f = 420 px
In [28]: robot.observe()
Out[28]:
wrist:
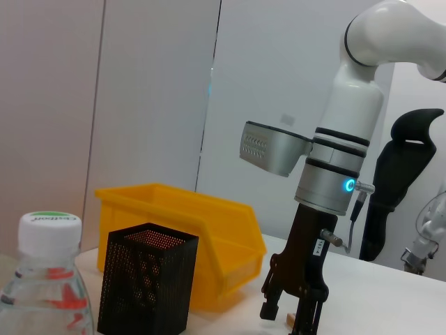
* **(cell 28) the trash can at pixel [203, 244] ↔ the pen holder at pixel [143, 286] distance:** 10.8 cm.
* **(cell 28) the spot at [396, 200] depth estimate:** 227.1 cm.
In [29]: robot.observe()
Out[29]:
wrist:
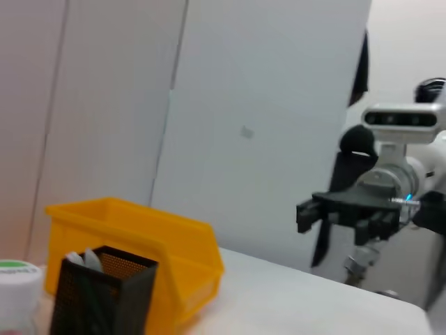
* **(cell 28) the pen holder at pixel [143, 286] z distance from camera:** 43.1 cm.
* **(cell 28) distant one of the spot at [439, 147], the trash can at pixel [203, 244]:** The spot at [439, 147].
